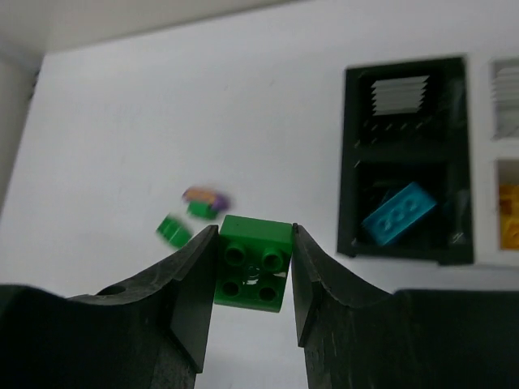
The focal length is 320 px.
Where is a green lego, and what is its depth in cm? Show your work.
Pixel: (255, 254)
Endpoints: (246, 308), (259, 220)
Apparent span = sqrt((259 - 246)^2 + (308 - 220)^2) = 89 px
Actual span ≈ 4.1 cm
Depth = focal length * actual span / apparent span = 320 * 4.1 / 89 = 14.7 cm
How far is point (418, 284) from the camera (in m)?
0.37
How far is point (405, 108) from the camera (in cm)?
36.8
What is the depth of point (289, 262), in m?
0.14
